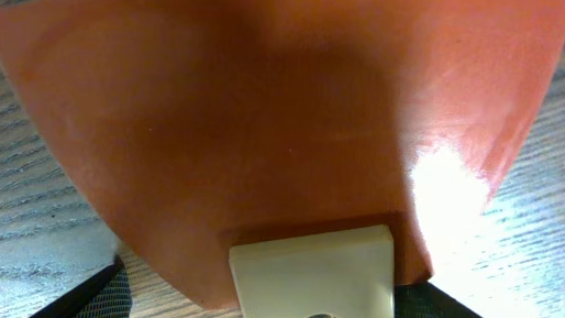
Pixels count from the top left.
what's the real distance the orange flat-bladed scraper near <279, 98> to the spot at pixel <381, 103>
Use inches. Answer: 0.8 inches.
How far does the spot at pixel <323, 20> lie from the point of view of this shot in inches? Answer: 2.6 inches.
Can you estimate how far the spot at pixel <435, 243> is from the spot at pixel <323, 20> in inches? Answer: 2.4 inches.
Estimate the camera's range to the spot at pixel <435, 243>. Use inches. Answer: 3.6 inches.
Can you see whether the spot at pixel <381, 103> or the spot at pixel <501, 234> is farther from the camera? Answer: The spot at pixel <501, 234>.
